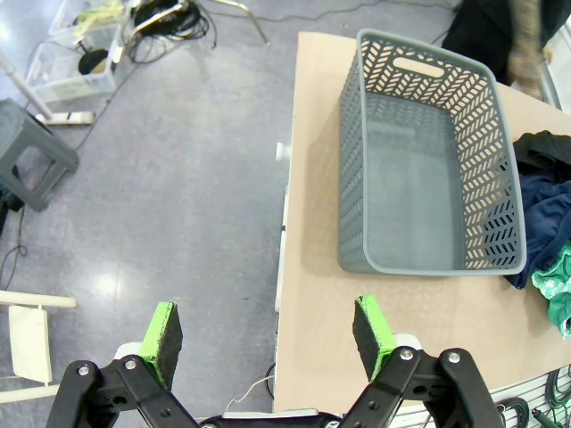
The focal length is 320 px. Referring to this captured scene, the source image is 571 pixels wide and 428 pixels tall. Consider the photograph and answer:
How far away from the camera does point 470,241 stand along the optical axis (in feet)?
1.397

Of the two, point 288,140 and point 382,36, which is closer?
point 382,36

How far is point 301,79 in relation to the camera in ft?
1.567

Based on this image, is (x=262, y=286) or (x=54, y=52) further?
(x=54, y=52)

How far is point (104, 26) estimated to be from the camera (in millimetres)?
1315

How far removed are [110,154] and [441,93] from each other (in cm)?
136.0

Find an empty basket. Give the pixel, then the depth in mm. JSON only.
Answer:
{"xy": [427, 169], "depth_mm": 459}

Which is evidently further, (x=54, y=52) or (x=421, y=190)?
(x=54, y=52)

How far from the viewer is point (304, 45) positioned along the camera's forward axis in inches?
19.60

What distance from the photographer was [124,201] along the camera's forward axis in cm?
126.8

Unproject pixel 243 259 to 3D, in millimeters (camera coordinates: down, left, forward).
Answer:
(170, 169, 1266)

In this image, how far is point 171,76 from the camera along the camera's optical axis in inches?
56.55

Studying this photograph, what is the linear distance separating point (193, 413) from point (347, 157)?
46.90 inches

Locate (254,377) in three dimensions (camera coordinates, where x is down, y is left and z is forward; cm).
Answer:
(63.5, 12.2, 116.2)

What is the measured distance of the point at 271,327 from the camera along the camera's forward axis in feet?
3.999

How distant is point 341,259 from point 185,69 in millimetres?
1434

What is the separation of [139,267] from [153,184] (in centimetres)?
35.5

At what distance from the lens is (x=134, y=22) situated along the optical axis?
1.485m
